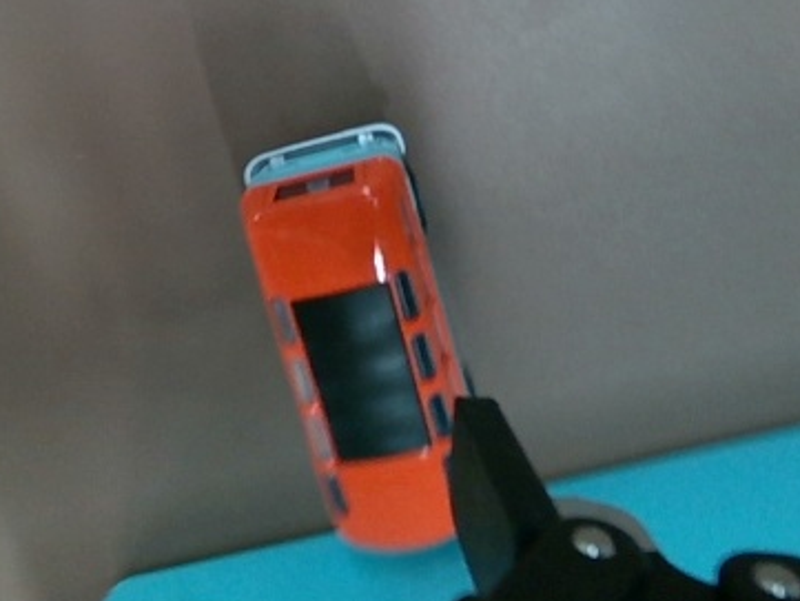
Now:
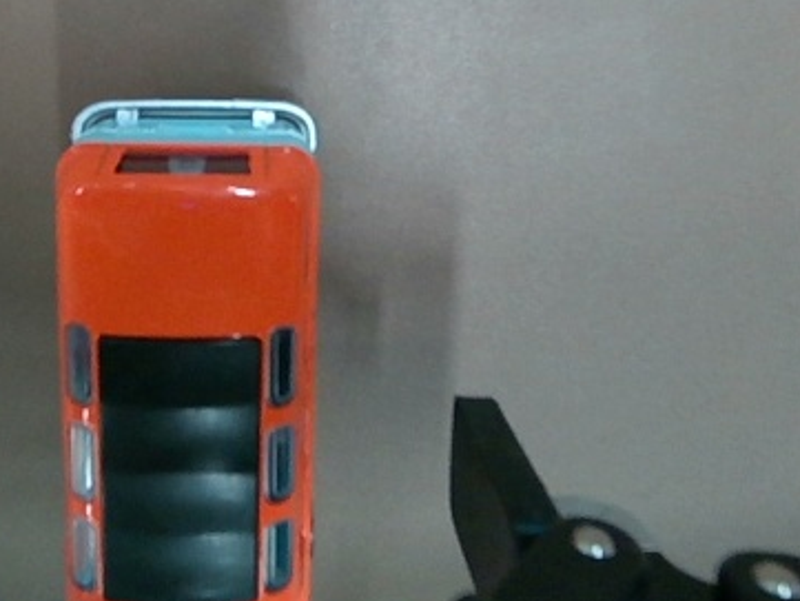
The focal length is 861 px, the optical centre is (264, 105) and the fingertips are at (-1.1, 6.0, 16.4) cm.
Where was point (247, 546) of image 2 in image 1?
[416, 412]
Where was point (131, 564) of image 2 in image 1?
[348, 437]
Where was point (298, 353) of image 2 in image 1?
[415, 285]
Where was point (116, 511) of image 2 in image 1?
[330, 407]
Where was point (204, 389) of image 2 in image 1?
[362, 319]
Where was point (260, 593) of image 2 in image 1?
[433, 440]
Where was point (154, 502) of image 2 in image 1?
[351, 396]
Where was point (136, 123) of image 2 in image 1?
[283, 164]
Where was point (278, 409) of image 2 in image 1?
[411, 322]
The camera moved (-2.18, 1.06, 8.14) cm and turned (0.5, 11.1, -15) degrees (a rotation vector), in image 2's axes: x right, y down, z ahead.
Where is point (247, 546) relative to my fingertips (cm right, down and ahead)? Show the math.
In image 1: (416, 412)
Lens distortion: small
With the camera's turn undone = (416, 412) rotated by (-0.5, -11.1, 15) degrees = (165, 426)
Parallax in y = 426 - 546 = -120 px
Pixels from centre = 426 - 105 = 321 px
Depth = (focal length × move down - pixels from centre × move ahead) / parallax = (861 × 1.06 - 321 × 8.14) / (-120) = (912.66 - 2612.94) / (-120) = -1700.28 / (-120) = 14.2 cm
Right of the camera = (x - centre x) × depth / focal length = (247 - 264) × 14.2 / 861 = -0.3 cm
Down from the camera = (y - centre y) × depth / focal length = (546 - 105) × 14.2 / 861 = 7.3 cm
Offset = (right, down, depth) - fingertips = (-0.3, 7.3, 14.2) - (-1.1, 6.0, 16.4) = (0.8, 1.3, -2.2) cm
Would the fingertips close on that exact spot? maybe
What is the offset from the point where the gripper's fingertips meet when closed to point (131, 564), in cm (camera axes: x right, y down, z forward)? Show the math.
In image 1: (348, 437)
Lens distortion: small
With the camera's turn undone = (348, 437) rotated by (-0.5, -11.1, 15) degrees = (91, 438)
Parallax in y = 438 - 564 = -126 px
Pixels from centre = 438 - 105 = 333 px
Depth = (focal length × move down - pixels from centre × move ahead) / parallax = (861 × 1.06 - 333 × 8.14) / (-126) = (912.66 - 2710.62) / (-126) = -1797.96 / (-126) = 14.3 cm
Right of the camera = (x - centre x) × depth / focal length = (131 - 264) × 14.3 / 861 = -2.2 cm
Down from the camera = (y - centre y) × depth / focal length = (564 - 105) × 14.3 / 861 = 7.6 cm
Offset = (right, down, depth) - fingertips = (-2.2, 7.6, 14.3) - (-1.1, 6.0, 16.4) = (-1.1, 1.6, -2.1) cm
Would the fingertips close on that exact spot? maybe
